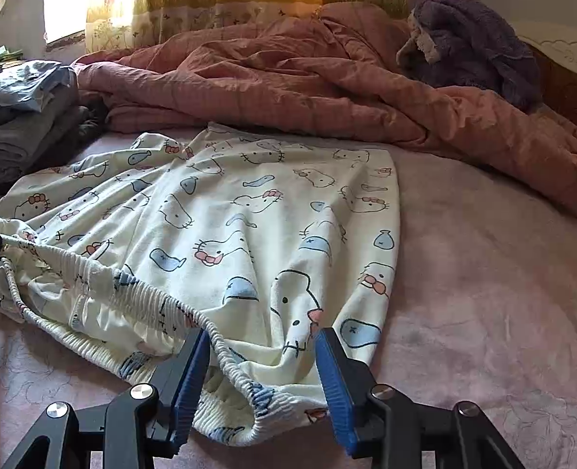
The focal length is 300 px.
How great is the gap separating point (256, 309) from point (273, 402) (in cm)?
5.7

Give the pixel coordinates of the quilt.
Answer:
(264, 76)

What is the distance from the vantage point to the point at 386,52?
0.65 metres

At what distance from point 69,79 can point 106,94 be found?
103 mm

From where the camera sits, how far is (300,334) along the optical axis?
5.55 inches

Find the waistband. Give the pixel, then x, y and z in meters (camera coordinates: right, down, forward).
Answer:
(148, 299), at (-0.069, 0.032, 0.134)

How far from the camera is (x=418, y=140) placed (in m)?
0.45

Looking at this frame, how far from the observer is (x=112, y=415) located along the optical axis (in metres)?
0.06

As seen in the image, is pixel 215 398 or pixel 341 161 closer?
pixel 215 398

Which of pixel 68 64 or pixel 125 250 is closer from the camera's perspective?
pixel 125 250

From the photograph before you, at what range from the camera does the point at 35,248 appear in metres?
0.15

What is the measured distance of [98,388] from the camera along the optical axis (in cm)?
11.7

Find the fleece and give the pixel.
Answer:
(472, 43)

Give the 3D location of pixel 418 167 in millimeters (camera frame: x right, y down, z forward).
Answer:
(184, -96, 386)

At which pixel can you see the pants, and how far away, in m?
(240, 221), 0.233 m

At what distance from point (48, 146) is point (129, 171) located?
198mm

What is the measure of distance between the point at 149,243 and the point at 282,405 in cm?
15.7

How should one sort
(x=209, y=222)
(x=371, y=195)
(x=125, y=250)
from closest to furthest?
(x=125, y=250)
(x=209, y=222)
(x=371, y=195)

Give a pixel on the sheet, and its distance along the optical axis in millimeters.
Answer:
(506,295), 190 millimeters

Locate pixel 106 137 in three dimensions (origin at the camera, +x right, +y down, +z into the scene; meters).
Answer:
(-0.332, -0.188, 0.458)

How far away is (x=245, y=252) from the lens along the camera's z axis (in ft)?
0.61

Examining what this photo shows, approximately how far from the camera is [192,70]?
1.645ft
